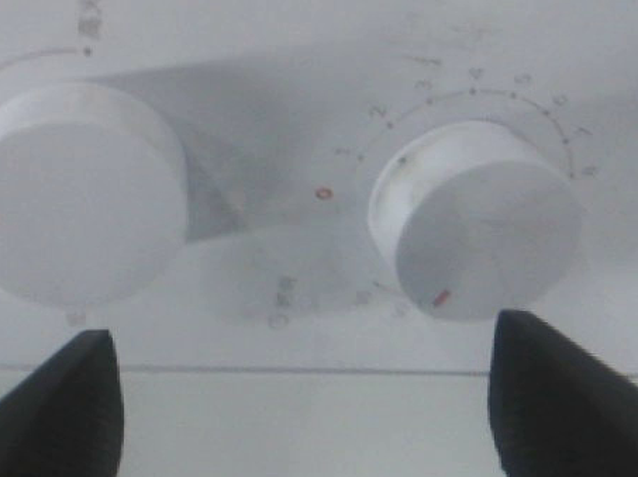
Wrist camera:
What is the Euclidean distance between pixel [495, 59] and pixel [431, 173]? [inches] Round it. 1
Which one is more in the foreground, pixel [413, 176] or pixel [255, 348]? pixel [413, 176]
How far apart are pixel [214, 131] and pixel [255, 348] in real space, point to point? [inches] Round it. 2
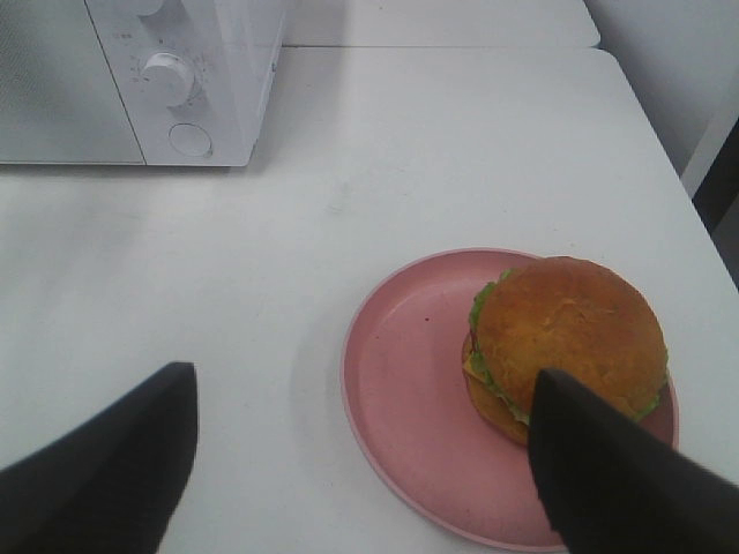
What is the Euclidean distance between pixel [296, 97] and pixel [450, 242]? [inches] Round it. 10
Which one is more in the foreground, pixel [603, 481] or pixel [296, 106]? pixel [603, 481]
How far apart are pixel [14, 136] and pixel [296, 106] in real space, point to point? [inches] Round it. 10
